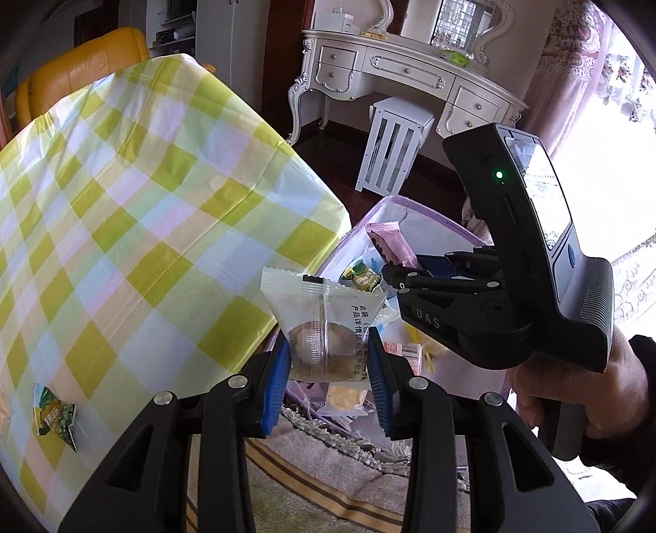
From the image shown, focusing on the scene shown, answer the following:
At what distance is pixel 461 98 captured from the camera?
83.1 centimetres

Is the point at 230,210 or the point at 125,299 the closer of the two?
the point at 125,299

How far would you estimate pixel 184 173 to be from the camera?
26.8cm

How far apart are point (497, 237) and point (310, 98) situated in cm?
175.6

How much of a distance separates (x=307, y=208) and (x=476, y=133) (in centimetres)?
21.6

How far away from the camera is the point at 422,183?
58.87 inches

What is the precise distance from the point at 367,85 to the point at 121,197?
4.488 feet

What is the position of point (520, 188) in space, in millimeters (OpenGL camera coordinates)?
(69, 30, -68)

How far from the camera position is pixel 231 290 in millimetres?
206

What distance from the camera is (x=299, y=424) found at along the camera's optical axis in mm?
161

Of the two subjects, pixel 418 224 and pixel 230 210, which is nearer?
pixel 230 210

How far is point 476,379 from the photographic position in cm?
28.3

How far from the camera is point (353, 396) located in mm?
241

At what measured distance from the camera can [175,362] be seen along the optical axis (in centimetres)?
16.2

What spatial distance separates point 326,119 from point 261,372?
6.417 ft

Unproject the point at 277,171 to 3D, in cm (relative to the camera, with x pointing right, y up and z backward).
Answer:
(-5.9, 11.7, -27.1)

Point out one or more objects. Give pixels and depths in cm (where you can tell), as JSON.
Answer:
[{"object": "pink bar", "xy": [389, 245], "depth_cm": 21.3}, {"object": "purple-rimmed box", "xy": [434, 224], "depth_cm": 36.5}, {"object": "clear-wrapped round pastry", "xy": [324, 328]}, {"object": "striped rug", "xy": [328, 492]}, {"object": "yellow-green checked cloth", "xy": [144, 214], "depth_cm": 23.7}, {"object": "small green snack packet", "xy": [53, 414]}]

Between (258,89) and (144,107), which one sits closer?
(144,107)
